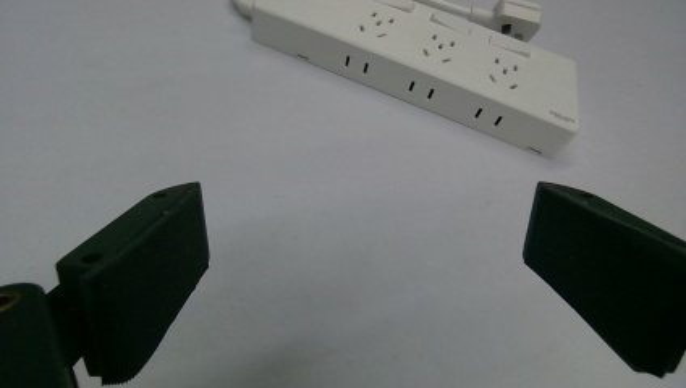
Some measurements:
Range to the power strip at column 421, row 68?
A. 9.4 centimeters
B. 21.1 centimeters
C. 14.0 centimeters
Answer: B
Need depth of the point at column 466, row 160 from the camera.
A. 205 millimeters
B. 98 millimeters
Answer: A
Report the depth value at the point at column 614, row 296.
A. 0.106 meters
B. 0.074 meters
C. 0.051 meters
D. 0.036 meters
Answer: B
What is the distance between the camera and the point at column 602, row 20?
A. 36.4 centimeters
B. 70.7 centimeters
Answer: A
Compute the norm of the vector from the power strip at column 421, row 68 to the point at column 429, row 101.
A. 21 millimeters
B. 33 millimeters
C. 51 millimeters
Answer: A
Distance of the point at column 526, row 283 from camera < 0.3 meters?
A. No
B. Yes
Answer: B
